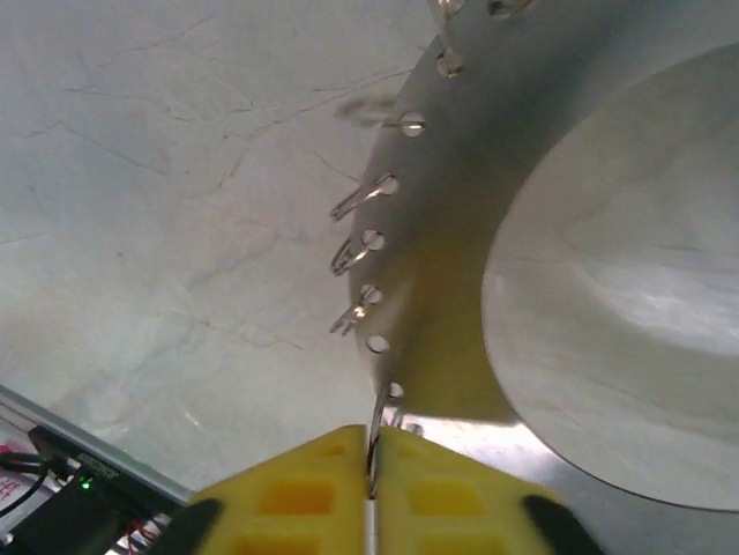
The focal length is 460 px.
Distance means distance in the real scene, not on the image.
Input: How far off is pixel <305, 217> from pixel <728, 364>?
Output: about 11.9 centimeters
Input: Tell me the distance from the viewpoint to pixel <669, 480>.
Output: about 12.7 centimeters
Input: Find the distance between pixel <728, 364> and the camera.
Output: about 10.6 centimeters
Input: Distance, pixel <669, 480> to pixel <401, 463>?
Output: about 9.9 centimeters
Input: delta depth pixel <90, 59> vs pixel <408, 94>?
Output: about 4.9 centimeters
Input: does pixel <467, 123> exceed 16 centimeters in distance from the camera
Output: nope
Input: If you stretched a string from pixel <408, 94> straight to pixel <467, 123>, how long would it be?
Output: about 1.7 centimeters
